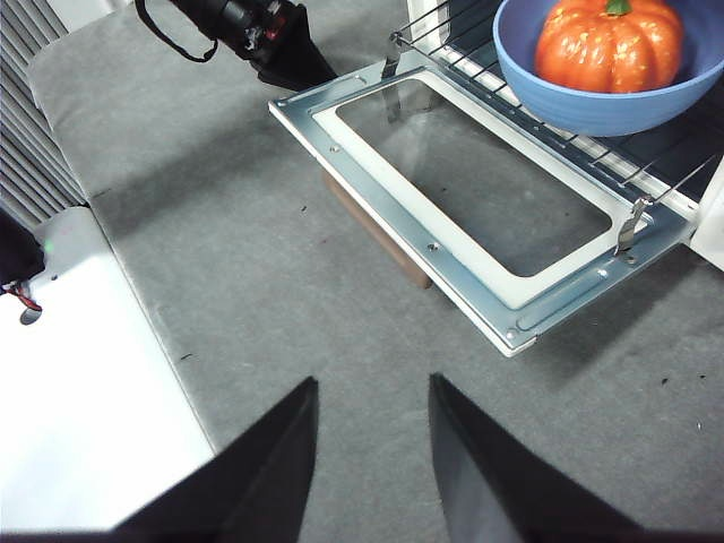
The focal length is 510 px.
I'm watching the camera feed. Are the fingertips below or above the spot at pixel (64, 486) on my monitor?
above
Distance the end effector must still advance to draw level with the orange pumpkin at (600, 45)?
21.2cm
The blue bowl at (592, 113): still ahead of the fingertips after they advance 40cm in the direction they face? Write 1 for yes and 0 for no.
0
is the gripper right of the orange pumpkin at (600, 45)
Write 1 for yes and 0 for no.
0
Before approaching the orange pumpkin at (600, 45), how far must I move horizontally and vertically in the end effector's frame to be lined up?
right by 12.9cm, then up by 8.6cm
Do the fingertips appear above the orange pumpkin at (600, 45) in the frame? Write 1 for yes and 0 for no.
0
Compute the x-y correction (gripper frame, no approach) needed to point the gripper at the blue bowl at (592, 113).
right by 11.7cm, then up by 5.1cm
